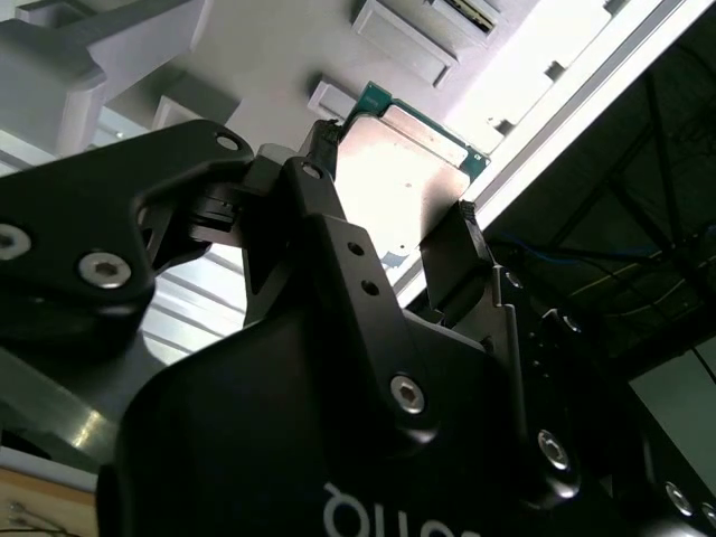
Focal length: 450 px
Find which of point (492, 38) and the cpu at (416, 151) lies farther from the camera.
[a] the cpu at (416, 151)
[b] point (492, 38)
Answer: [b] point (492, 38)
Who's farther from the camera here, point (207, 312) or point (545, 321)?
[a] point (545, 321)
[b] point (207, 312)
Answer: [b] point (207, 312)
Camera-to-point (498, 241) range?
[a] 128.0 cm
[b] 247.3 cm
Answer: [a] 128.0 cm
Tell me how far into the scene point (91, 63) sits, measured from the camera.
[a] 12.7 cm
[b] 6.1 cm
[c] 26.3 cm
Answer: [a] 12.7 cm
